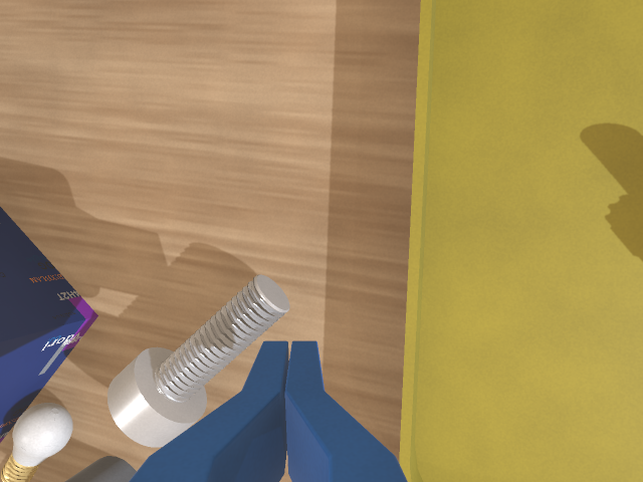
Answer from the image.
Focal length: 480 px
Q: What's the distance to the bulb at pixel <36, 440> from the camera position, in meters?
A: 0.181 meters.
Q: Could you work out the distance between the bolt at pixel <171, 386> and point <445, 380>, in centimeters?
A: 8.9 centimeters.
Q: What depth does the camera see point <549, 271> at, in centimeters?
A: 14.3 centimeters.
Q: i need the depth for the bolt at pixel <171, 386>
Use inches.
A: 6.3 inches.
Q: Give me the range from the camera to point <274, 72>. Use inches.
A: 6.6 inches.
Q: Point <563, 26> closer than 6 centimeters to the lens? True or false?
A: False.
